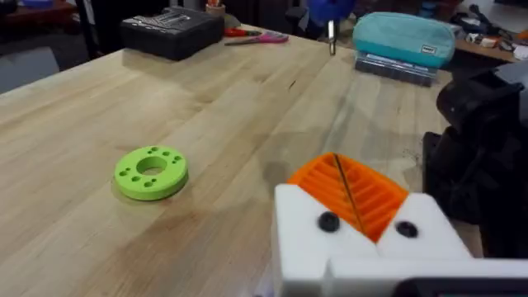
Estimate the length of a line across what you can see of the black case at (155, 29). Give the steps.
Physical size ~ 24.1 cm
Edges: (120, 23), (217, 41)
Size in pixels = sqrt((217 - 120)**2 + (41 - 23)**2) = 99 px
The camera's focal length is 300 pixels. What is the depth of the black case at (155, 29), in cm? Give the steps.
Distance from the camera = focal length * physical size / size in pixels = 300 * 24.1 / 99 = 73.0 cm
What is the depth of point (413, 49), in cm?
74.1
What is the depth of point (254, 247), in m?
0.33
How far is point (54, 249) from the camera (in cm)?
30.5
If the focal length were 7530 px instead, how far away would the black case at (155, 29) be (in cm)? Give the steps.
Distance from the camera = focal length * physical size / size in pixels = 7530 * 24.1 / 99 = 1833.1 cm
